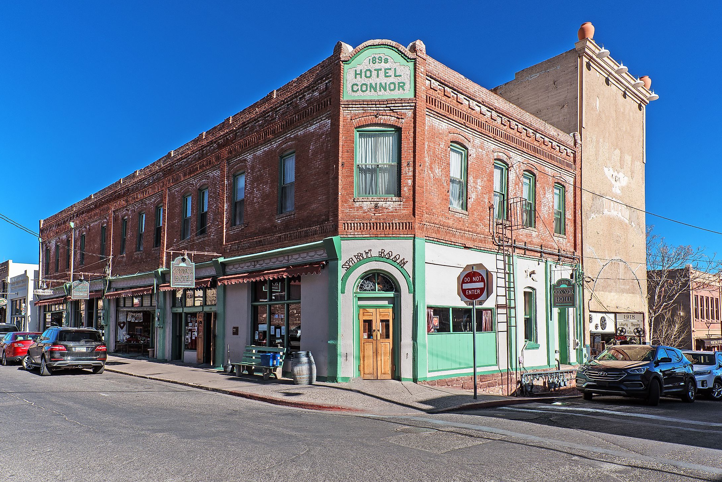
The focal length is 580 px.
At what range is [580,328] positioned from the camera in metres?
23.9

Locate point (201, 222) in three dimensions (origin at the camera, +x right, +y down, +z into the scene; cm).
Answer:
(-663, -78, 2399)

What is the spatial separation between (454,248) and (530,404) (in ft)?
17.1

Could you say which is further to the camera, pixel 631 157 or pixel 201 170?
pixel 631 157

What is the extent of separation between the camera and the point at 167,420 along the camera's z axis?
1005cm

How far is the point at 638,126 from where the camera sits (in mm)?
29899

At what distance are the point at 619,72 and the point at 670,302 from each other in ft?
50.8

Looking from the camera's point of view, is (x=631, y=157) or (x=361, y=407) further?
(x=631, y=157)

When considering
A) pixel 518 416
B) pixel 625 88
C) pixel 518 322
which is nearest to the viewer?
pixel 518 416

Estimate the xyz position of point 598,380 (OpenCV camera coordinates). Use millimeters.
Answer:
(6401, 3743, 15895)

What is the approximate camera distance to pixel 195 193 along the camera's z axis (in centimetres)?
2445

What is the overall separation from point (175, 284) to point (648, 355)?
15.5 metres

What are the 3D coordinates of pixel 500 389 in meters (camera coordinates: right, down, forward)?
(4.55, 4.85, 19.19)

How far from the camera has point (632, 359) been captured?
16360 mm

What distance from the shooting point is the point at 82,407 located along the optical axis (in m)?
11.6

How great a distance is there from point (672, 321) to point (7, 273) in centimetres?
5276

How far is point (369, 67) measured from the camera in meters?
17.1

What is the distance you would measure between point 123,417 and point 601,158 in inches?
917

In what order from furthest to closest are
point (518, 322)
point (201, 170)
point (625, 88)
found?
point (625, 88) > point (201, 170) > point (518, 322)

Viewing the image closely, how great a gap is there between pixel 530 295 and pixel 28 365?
18.5m

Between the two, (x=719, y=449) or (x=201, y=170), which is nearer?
(x=719, y=449)

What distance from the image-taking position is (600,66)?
26359 millimetres

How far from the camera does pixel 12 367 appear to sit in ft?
74.0
